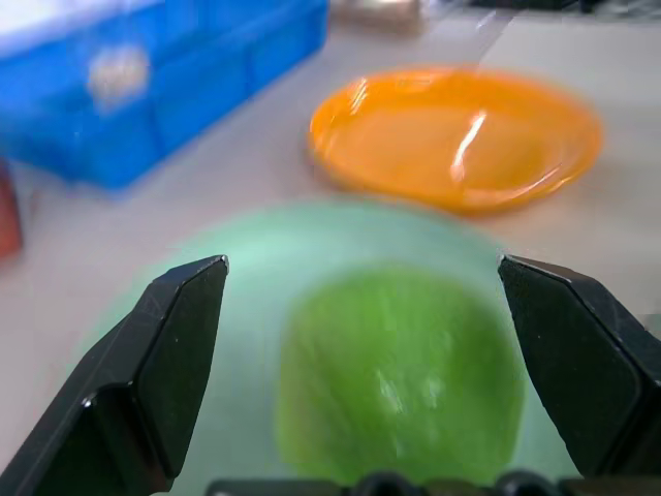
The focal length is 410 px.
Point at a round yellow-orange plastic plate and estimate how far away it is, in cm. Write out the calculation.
Location: (538, 147)
Opposite edges: (311, 140), (601, 140)
Span in the image = 601 - 311 = 290 px
Physical span: about 18.7 cm
Depth = focal length * physical span / span in the image = 410 * 18.7 / 290 = 26.4 cm
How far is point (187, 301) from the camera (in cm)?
7.7
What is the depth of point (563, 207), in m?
0.241
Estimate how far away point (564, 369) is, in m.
0.076
